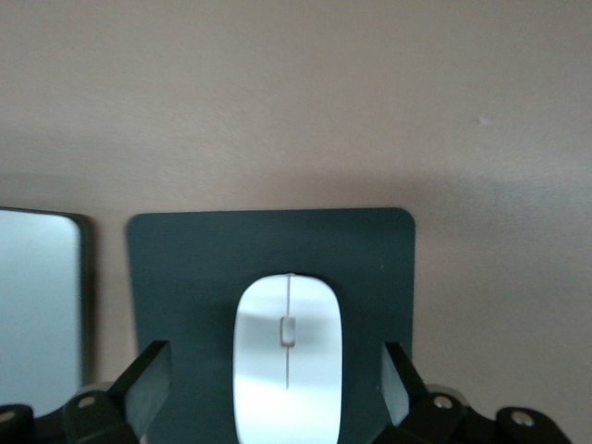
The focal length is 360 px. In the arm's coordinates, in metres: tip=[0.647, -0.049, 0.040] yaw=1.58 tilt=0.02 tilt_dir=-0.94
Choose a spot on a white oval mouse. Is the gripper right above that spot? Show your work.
White oval mouse: pixel (287, 364)
Going straight down, the gripper lands at: (280, 340)
Error right in the picture ≈ 0.004 m
Error up in the picture ≈ -0.013 m
Picture right, in the arm's axes = (cos(yaw), sin(yaw)) = (cos(1.58), sin(1.58)) = (-0.009, 1.000)
Picture up, in the arm's axes = (-sin(yaw), cos(yaw)) = (-1.000, -0.009)
Move = error right × picture right + error up × picture up = 0.004 × (-0.009, 1.000) + (-0.013) × (-1.000, -0.009) = (0.013, 0.004) m
Goal = tip + move = (0.647, -0.049) + (0.013, 0.004) = (0.660, -0.045) m
Length of the move = √(0.013² + 0.004²) = 0.014 m
Lined up (within 0.02 m)? 0.014 < 0.02, so yes
